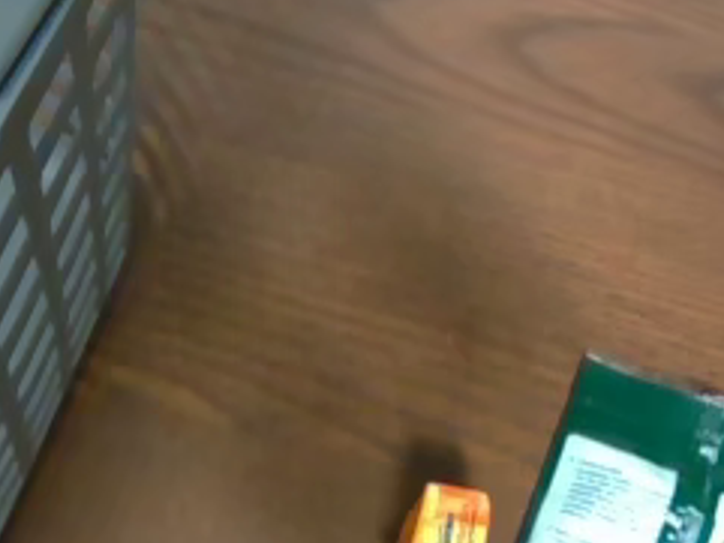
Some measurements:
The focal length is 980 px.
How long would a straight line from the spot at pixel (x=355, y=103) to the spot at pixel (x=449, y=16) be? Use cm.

8.3 centimetres

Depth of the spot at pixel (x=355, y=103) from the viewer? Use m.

0.517 metres

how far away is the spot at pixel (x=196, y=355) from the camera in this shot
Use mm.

441 millimetres

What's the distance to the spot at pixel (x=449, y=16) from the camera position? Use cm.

55.3 centimetres

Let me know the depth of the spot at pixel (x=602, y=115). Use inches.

21.0 inches

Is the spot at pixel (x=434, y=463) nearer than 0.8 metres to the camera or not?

yes

